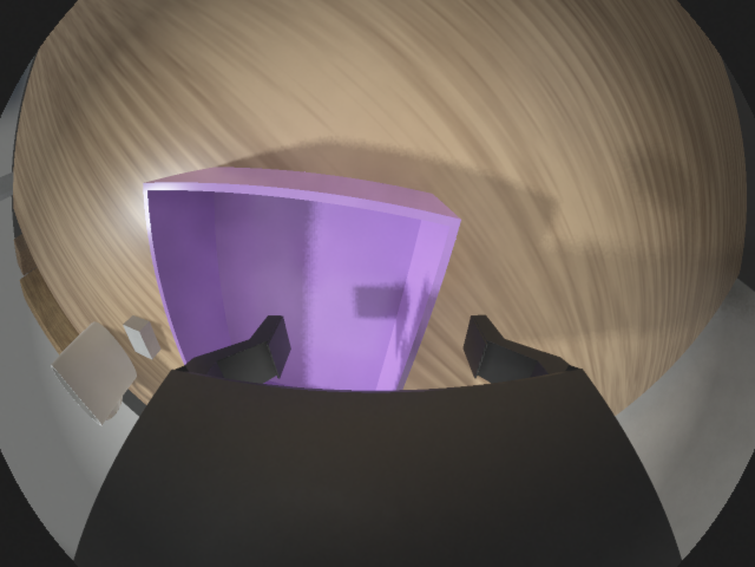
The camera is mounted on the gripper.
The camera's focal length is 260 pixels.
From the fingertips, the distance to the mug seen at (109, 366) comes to 29.8 centimetres.
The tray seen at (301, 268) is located 5.0 centimetres from the end effector's fingertips.
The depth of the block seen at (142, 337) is 14.4 centimetres.
